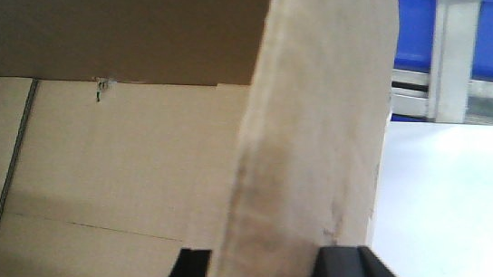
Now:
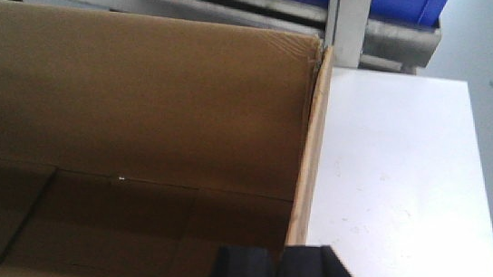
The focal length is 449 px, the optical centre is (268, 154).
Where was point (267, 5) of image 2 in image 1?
hidden
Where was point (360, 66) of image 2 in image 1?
[466, 121]
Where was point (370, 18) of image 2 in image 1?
[472, 78]
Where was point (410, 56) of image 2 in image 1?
out of view
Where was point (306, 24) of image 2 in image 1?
[410, 90]
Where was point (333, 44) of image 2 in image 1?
[438, 104]
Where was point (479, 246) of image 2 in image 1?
out of view
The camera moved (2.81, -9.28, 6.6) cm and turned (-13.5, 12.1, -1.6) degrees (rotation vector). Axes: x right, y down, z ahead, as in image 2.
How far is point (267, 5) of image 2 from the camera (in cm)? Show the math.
In image 1: hidden, so can't triangulate
Depth ≈ 74.1 cm
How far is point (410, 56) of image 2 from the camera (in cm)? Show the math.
In image 1: out of view, so can't triangulate
Depth ≈ 79.8 cm
